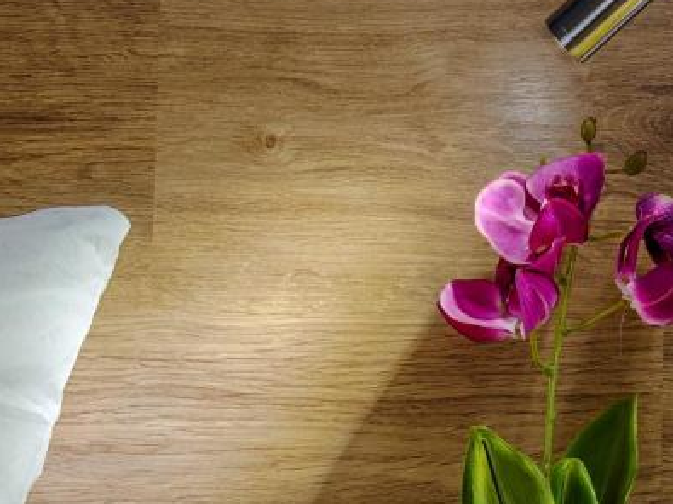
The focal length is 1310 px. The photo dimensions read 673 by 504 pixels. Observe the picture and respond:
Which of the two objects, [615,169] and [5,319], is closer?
[5,319]

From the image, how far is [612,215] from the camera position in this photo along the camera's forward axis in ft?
3.27

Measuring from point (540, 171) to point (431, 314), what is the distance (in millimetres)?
160

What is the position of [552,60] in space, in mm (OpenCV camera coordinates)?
(163, -144, 1012)

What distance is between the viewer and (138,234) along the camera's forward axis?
0.99 m

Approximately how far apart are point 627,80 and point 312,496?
39 centimetres

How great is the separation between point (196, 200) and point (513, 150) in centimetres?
24

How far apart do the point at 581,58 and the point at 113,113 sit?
354 millimetres

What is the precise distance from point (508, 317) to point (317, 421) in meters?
0.18

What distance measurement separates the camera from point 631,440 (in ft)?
2.85

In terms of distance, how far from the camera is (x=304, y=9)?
1.01m

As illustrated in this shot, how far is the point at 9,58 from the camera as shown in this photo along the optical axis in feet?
3.32

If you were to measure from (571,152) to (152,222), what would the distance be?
32cm

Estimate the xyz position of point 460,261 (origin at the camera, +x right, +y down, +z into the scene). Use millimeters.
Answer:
(94, 8, 993)

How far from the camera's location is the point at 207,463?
3.19 ft

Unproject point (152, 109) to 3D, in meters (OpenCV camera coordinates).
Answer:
(-0.14, -0.11, 1.01)

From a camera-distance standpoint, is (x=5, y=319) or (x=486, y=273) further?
(x=486, y=273)

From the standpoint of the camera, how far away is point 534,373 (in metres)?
0.99

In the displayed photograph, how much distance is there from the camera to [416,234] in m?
1.00

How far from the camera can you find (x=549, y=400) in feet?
2.90
